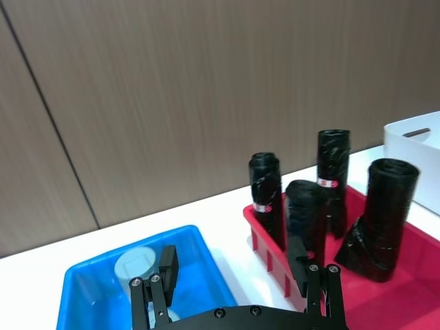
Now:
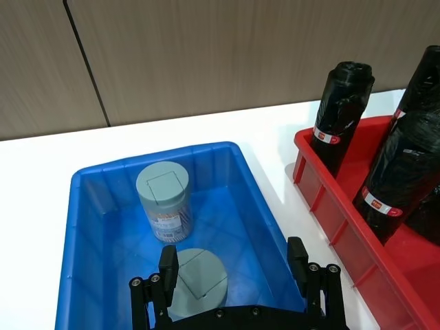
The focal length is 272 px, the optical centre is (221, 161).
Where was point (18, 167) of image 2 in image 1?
[20, 277]
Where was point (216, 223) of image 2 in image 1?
[189, 295]
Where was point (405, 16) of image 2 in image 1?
[318, 107]
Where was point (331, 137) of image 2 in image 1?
[264, 207]
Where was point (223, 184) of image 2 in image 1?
[193, 261]
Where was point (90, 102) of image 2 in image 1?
[82, 211]
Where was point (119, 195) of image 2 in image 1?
[105, 284]
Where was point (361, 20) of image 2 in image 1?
[285, 116]
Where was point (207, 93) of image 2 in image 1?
[178, 189]
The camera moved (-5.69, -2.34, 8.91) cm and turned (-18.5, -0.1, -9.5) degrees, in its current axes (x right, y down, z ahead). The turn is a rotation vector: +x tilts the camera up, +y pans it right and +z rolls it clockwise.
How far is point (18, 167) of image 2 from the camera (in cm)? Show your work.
Same point in image 1: (20, 277)
Lens distortion: small
Corrected for the turn = (20, 277) rotated by (18.5, 0.1, 9.5) degrees = (24, 152)
Parallax in y = 152 − 167 = -15 px
Pixels from centre = 152 − 161 = -9 px
Depth = (focal length × move down − pixels from centre × move ahead) ÷ parallax = (272 × (-2.34) − (-9) × 8.91) ÷ (-15) = (-636.48 − (-80.19)) ÷ (-15) = -556.29 ÷ (-15) = 37.1 cm
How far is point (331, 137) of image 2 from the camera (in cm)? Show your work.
Same point in image 1: (264, 207)
Lens distortion: small
Corrected for the turn = (264, 207) rotated by (18.5, 0.1, 9.5) degrees = (263, 125)
Parallax in x = 263 − 331 = -68 px
Pixels from centre = 263 − 221 = 42 px
Depth = (focal length × move right − pixels from centre × move ahead) ÷ parallax = (272 × (-5.69) − 42 × 8.91) ÷ (-68) = (-1547.68 − 374.22) ÷ (-68) = -1921.9 ÷ (-68) = 28.3 cm
